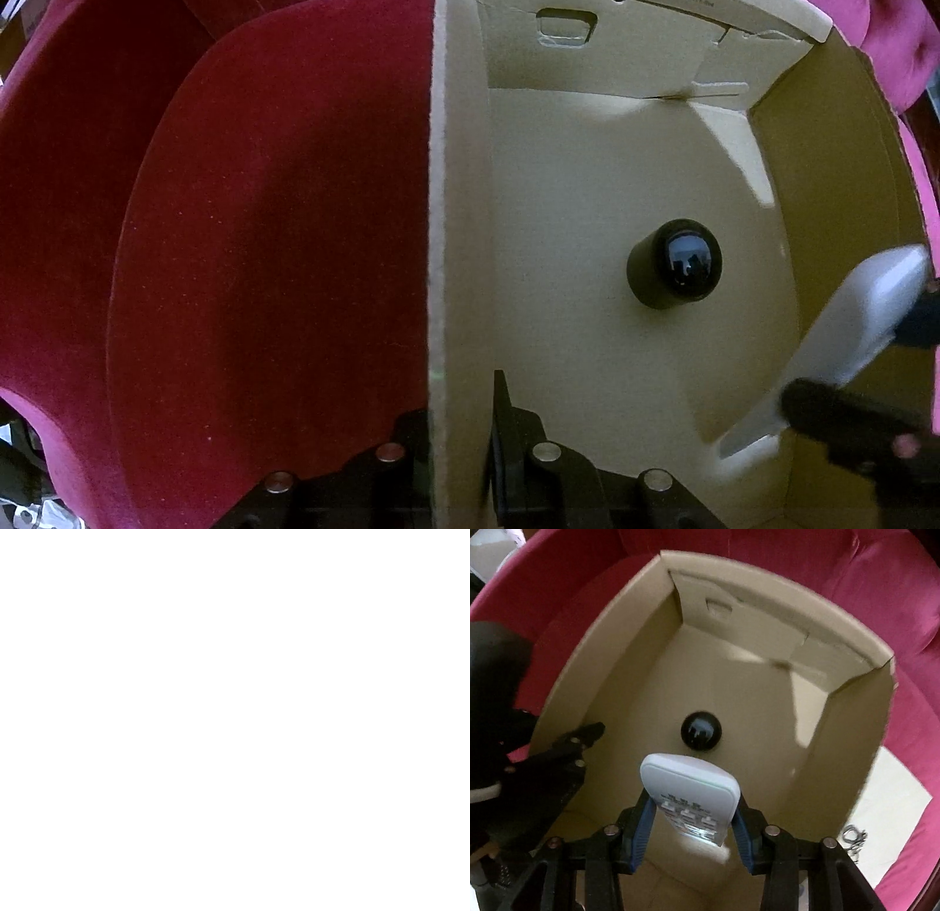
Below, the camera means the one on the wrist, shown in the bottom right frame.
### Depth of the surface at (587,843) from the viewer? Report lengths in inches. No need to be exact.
About 2 in

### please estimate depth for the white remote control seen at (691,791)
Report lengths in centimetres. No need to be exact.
About 9 cm

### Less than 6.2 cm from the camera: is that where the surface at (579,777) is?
No

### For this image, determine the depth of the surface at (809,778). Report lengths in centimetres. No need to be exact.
About 17 cm

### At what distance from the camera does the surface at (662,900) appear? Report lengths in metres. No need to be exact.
About 0.13 m

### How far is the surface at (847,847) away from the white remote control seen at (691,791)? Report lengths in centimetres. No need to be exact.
About 23 cm

